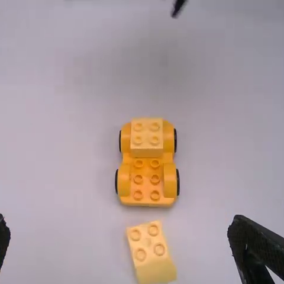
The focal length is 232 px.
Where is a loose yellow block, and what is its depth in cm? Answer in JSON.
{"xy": [151, 251], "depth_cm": 19.2}
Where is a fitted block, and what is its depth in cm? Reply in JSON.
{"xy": [147, 137], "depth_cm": 22.8}
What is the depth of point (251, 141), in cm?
25.2
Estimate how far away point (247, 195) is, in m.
0.224
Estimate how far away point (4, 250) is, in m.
0.093
